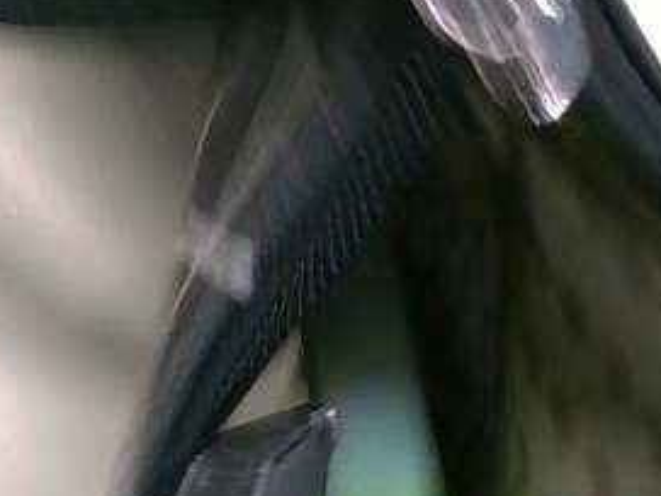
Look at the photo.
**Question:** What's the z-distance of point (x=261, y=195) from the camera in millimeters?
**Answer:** 101 millimeters

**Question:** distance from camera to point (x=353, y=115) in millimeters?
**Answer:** 101 millimeters

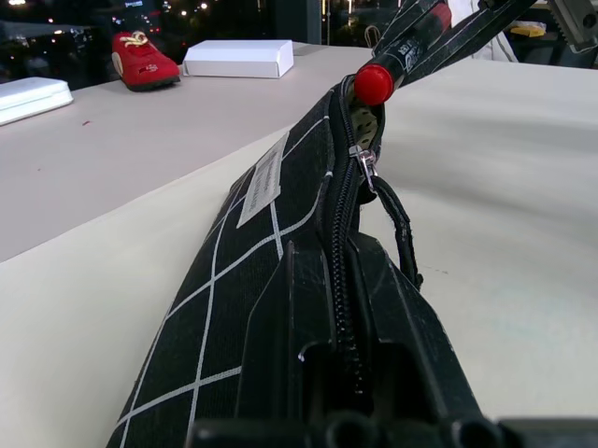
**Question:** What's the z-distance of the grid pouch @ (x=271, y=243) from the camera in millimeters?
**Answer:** 125 millimeters

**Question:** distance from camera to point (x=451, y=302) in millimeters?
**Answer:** 184 millimeters

